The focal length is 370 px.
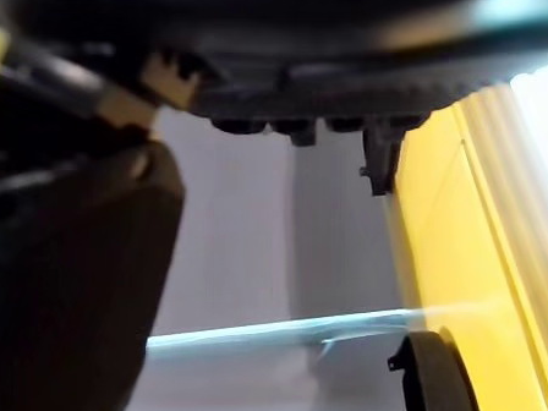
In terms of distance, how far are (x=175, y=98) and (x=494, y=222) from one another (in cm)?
23.3

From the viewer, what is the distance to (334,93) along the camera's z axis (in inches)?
2.64

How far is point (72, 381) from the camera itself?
5.8 centimetres

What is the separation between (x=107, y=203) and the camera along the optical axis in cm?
5.5

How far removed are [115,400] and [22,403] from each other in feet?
0.065

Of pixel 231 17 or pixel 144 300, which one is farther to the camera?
pixel 144 300

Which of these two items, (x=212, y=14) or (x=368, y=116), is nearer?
(x=212, y=14)

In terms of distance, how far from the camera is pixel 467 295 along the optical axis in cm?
28.4

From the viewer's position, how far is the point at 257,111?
0.252 ft

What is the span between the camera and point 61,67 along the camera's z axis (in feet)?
0.183

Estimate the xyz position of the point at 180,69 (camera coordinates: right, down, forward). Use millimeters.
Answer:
(-15, -22, 59)

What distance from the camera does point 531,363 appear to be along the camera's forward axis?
0.188 m

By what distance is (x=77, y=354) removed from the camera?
0.189 feet

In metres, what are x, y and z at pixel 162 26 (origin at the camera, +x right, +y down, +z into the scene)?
(-0.015, -0.025, 0.050)

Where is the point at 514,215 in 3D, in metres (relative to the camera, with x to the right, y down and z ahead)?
(0.141, 0.006, 0.215)

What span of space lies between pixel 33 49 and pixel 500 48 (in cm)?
6.9

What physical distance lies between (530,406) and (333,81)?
0.216 meters

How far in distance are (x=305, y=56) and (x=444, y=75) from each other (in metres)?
0.023

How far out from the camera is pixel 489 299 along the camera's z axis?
9.40 inches

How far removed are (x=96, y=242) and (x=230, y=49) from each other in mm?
35
